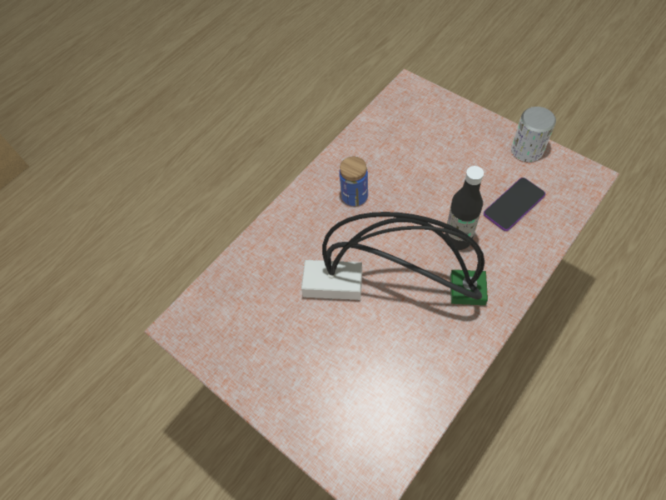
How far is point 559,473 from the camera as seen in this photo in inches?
58.54

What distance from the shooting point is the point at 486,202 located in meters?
1.215

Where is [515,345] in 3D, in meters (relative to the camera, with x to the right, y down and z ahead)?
(0.564, 0.294, 1.671)

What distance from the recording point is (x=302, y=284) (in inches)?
43.25

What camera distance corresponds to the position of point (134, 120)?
2.250 metres

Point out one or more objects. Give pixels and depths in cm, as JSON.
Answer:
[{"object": "jar", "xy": [354, 181], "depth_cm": 115.3}, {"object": "bottle", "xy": [466, 207], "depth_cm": 103.0}, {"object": "can", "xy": [533, 133], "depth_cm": 117.7}, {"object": "phone", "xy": [514, 204], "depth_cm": 119.8}]

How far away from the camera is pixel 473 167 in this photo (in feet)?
3.215

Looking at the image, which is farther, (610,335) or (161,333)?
(610,335)

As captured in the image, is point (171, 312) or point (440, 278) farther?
point (171, 312)

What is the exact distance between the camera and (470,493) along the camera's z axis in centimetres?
147.8

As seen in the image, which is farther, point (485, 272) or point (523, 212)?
point (523, 212)

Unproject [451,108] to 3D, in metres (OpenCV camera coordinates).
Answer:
(0.298, -0.354, 1.358)

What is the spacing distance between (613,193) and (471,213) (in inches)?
45.11

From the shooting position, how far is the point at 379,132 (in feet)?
4.383

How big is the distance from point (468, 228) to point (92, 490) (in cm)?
129.0

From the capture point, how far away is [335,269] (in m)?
1.110

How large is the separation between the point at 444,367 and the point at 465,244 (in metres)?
0.268

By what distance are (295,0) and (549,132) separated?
1784 mm
